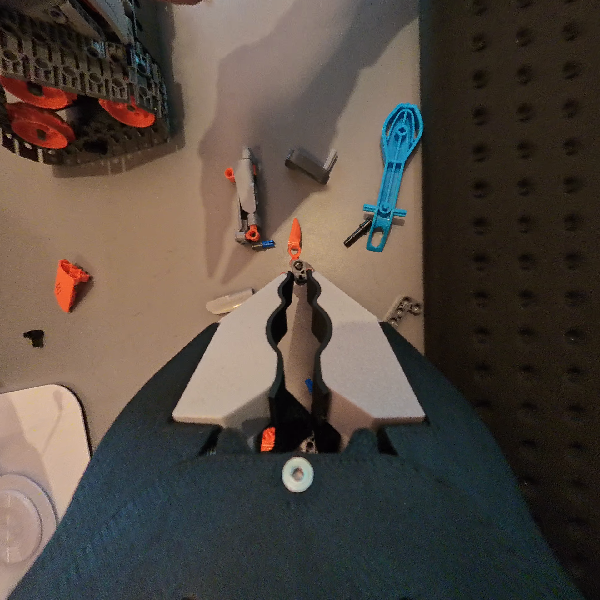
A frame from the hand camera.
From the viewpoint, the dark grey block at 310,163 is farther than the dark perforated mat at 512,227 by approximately 0.028 m.
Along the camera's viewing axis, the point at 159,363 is 0.208 m out.
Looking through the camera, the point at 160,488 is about 0.047 m away.
